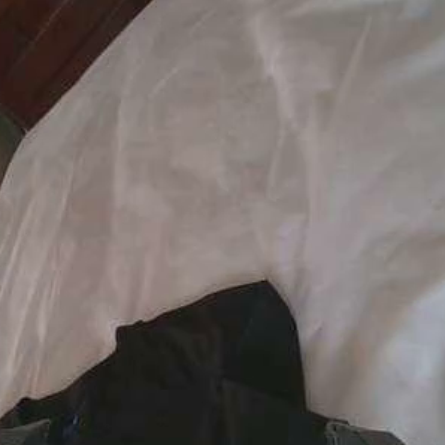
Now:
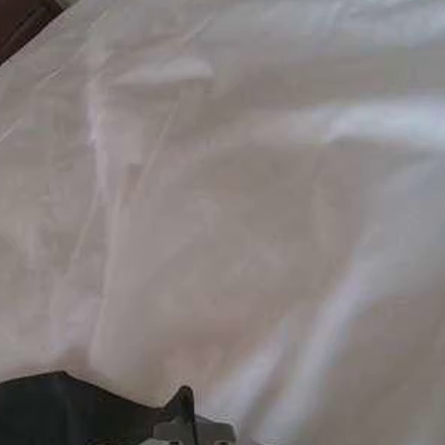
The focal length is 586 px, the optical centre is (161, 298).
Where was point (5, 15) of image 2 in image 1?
out of view
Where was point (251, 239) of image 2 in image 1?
out of view
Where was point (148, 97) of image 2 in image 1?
[330, 26]
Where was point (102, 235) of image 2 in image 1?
[298, 159]
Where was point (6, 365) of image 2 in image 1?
[215, 279]
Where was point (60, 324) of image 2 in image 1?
[266, 240]
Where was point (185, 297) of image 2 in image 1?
[402, 206]
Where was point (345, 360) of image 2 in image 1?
out of view
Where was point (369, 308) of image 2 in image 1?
out of view
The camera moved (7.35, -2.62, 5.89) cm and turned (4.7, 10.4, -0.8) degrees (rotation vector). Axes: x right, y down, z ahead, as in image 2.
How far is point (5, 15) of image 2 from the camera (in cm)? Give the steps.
In image 1: out of view, so can't triangulate
Estimated depth ≈ 253.8 cm
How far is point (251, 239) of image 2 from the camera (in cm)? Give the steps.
In image 1: out of view, so can't triangulate
Estimated depth ≈ 34.4 cm
